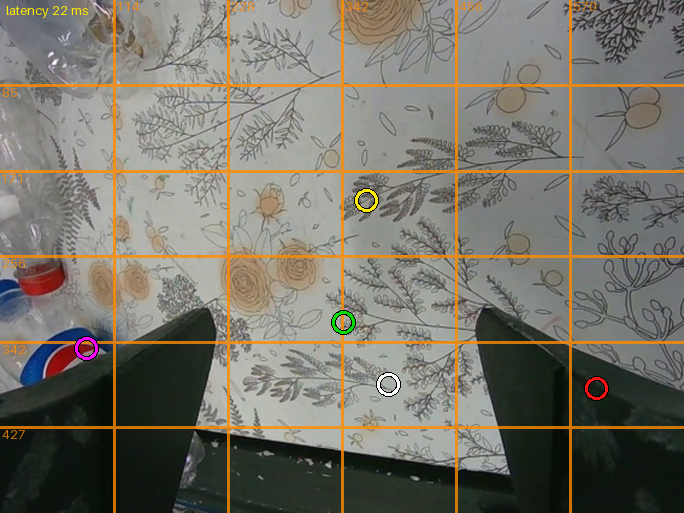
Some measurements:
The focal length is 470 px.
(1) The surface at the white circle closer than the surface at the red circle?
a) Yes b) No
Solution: b)
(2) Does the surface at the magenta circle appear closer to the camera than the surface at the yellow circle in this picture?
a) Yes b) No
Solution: b)
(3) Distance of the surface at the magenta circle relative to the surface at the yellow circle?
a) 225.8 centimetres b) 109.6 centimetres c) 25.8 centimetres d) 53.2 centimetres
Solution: c)
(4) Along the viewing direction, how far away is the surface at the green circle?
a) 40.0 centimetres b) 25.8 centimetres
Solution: b)
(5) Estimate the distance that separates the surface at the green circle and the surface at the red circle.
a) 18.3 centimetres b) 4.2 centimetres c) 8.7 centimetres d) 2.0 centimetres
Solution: a)
